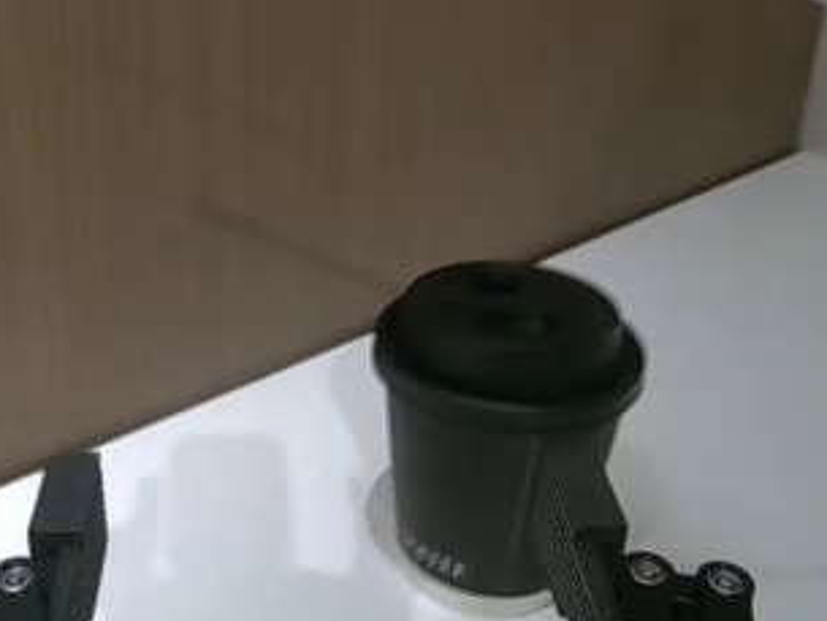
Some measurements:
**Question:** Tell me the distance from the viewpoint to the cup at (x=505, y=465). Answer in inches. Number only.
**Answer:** 12.6

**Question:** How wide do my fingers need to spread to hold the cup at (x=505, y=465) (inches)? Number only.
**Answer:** 2.7

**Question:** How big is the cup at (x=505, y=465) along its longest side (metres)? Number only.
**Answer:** 0.109

